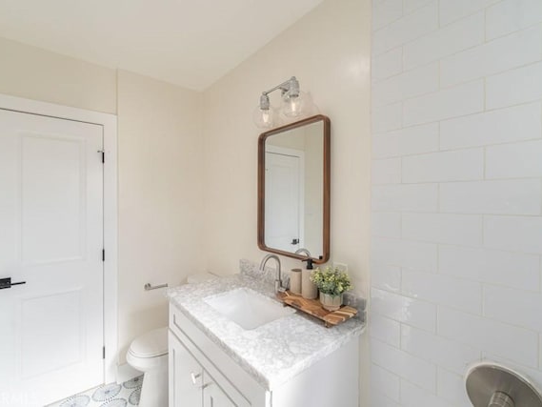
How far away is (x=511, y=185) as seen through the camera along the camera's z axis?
0.76 m

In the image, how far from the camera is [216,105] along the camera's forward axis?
2128 mm

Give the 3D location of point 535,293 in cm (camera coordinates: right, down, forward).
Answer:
(74, 25, 73)

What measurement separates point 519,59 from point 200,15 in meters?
1.42

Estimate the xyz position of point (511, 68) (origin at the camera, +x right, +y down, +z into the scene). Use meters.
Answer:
(0.70, -0.39, 0.76)

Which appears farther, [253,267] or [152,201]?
[152,201]

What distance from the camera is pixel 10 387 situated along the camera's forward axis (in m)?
1.57

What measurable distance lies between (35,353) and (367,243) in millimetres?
2206

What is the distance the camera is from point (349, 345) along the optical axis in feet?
3.49

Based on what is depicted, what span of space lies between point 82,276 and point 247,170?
1.42 meters

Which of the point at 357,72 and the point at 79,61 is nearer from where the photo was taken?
the point at 357,72

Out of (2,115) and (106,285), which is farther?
(106,285)

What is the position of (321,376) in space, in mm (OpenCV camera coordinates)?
(185, 640, 942)

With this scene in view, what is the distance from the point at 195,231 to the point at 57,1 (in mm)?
1698

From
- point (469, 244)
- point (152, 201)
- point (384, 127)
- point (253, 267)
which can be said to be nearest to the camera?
point (469, 244)

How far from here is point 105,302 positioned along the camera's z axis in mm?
1876

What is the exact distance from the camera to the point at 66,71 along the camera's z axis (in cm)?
173

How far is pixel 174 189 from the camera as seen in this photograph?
2185 millimetres

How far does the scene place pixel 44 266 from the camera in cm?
167

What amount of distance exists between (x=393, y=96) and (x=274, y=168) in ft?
2.40

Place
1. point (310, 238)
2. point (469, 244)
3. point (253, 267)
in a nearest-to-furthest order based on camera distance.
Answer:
point (469, 244)
point (310, 238)
point (253, 267)

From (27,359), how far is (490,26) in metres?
2.87

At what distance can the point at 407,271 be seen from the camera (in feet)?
3.24
